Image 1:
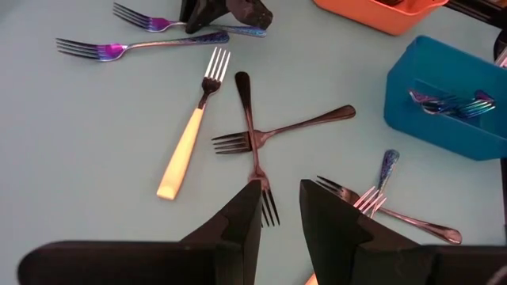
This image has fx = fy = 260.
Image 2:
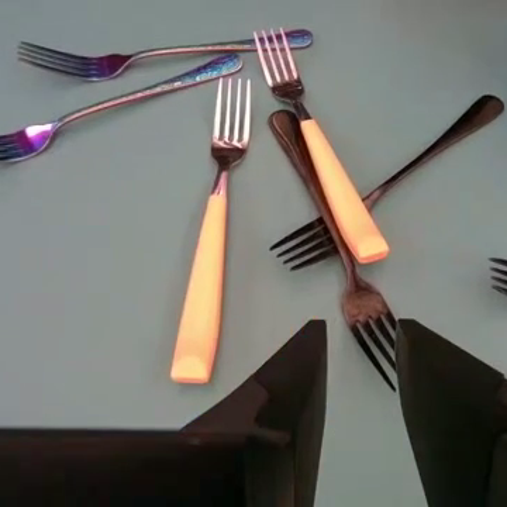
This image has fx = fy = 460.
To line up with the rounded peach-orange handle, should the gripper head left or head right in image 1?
left
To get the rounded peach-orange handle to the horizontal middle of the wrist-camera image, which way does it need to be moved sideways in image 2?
left
